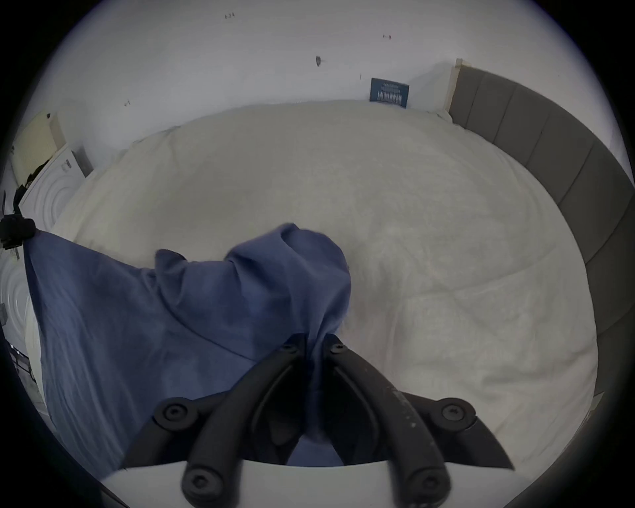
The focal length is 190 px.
<question>Say the depth of the surface at x=431, y=278.</question>
<answer>5.5 inches.</answer>
<question>Which of these is closer to the viewer: the surface at x=333, y=297 or the surface at x=251, y=377?</question>
<answer>The surface at x=251, y=377.</answer>
<question>Looking at this photo, is the surface at x=184, y=226 or the surface at x=270, y=346 farther from where the picture was taken?</question>
<answer>The surface at x=184, y=226.</answer>
